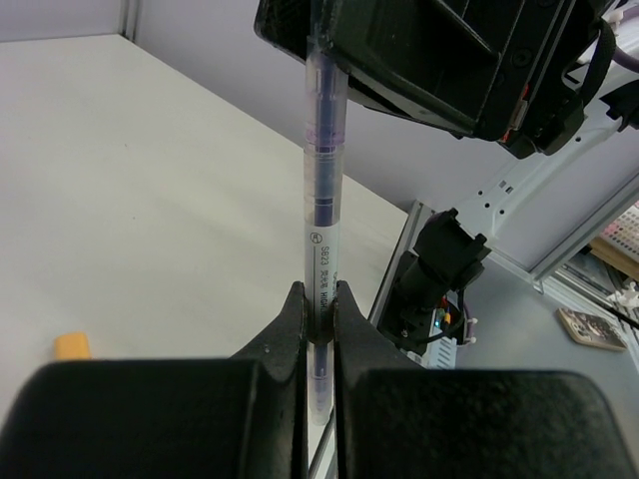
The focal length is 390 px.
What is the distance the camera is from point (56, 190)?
1.484 feet

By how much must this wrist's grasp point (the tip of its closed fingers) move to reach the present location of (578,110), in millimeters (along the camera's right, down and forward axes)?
(153, -97, 82)

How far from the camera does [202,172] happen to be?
1.952 feet

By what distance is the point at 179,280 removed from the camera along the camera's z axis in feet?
1.427

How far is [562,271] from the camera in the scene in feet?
2.926

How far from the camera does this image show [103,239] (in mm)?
431

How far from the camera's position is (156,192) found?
1.709ft

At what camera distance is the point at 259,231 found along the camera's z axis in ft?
1.808

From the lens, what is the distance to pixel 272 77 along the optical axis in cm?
81.1

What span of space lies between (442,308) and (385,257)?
0.119 m

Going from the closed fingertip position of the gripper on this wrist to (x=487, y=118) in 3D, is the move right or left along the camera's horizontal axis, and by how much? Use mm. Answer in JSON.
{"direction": "right", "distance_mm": 54}

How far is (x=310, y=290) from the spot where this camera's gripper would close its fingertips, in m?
0.033

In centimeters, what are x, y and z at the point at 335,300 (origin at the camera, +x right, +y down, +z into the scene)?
(0.3, 1.8, 12.1)

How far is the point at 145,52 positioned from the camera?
0.803 metres

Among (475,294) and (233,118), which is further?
(233,118)

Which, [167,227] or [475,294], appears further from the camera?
[475,294]

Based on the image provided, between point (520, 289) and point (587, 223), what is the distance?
0.173 metres

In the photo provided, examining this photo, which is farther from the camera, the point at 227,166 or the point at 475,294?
the point at 475,294

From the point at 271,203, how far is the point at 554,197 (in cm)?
52.9

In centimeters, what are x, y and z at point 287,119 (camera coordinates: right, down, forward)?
(-8.2, -26.4, 84.6)

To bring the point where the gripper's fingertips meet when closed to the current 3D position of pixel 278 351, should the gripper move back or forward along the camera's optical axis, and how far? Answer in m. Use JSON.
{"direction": "back", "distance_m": 0.066}

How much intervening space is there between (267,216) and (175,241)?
0.151 m

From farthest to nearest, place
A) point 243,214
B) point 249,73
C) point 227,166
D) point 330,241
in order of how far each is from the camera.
point 249,73 → point 227,166 → point 243,214 → point 330,241

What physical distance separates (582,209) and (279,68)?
651 millimetres

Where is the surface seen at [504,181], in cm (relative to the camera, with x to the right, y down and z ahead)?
(21.1, -7.1, 45.7)

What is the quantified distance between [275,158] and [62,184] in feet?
1.136

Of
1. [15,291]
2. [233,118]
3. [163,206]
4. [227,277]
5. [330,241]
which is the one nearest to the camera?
[330,241]
